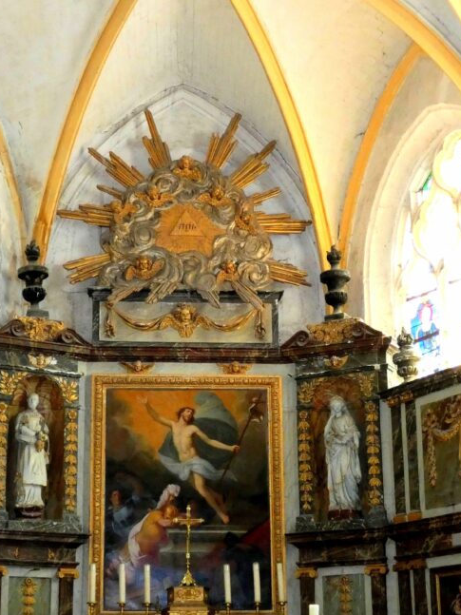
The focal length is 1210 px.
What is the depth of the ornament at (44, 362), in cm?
1375.0
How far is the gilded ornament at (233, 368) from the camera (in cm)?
1395.5
